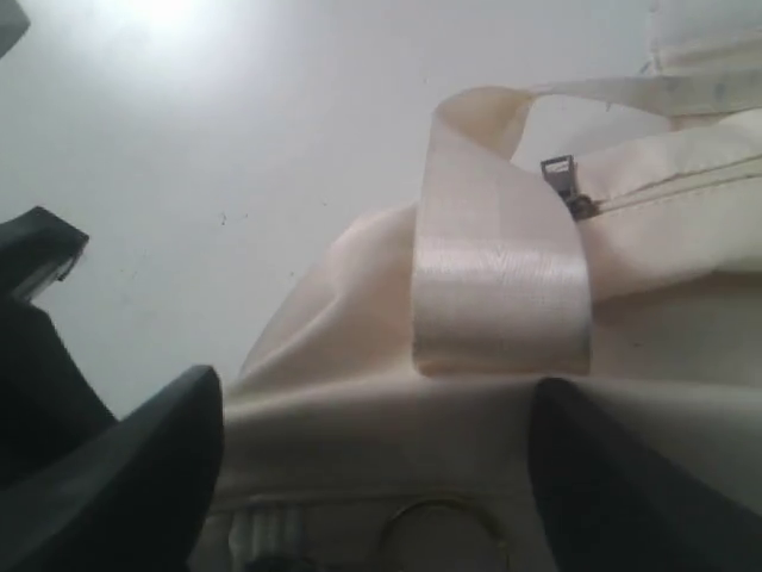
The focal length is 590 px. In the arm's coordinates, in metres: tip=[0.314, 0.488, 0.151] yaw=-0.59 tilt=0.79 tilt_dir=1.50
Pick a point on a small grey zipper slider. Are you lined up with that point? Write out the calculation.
Small grey zipper slider: pixel (560, 172)
Going straight down, the gripper lands at: (526, 435)
Offset right in the picture ≈ 0.031 m
Offset up in the picture ≈ 0.083 m
Picture right, in the arm's axes = (cos(yaw), sin(yaw)) = (cos(-0.59), sin(-0.59)) = (0.831, -0.556)
Picture up, in the arm's axes = (-sin(yaw), cos(yaw)) = (0.556, 0.831)
Move = offset right × picture right + offset up × picture up = 0.031 × (0.831, -0.556) + 0.083 × (0.556, 0.831) = (0.072, 0.052) m
New position = tip + move = (0.314, 0.488) + (0.072, 0.052) = (0.386, 0.540) m
Distance to move = √(0.072² + 0.052²) = 0.089 m
Lined up (within 0.02 m)? 0.089 ≥ 0.02, so no
